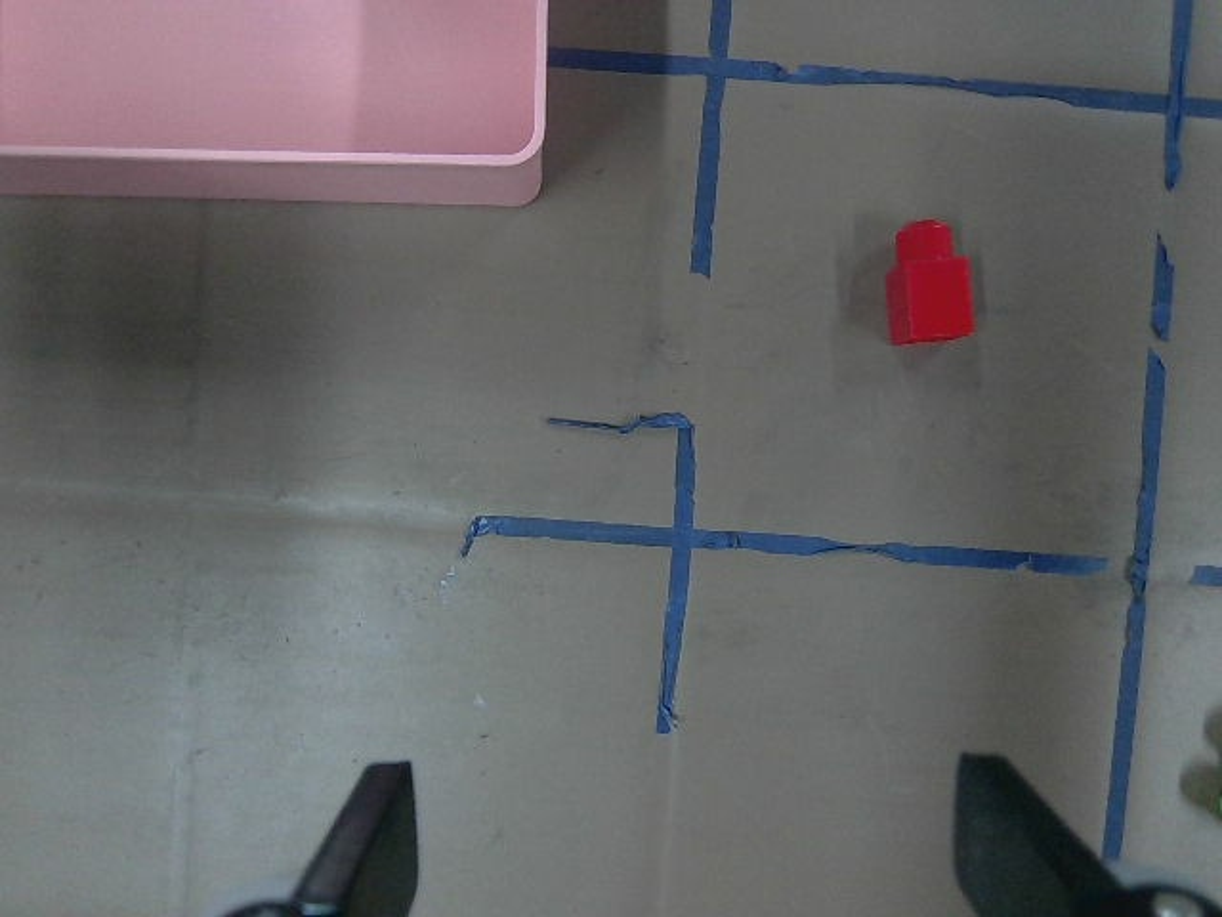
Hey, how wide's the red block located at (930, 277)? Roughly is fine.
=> Close to 4 centimeters.
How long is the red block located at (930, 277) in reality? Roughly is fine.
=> 6 centimeters or so.
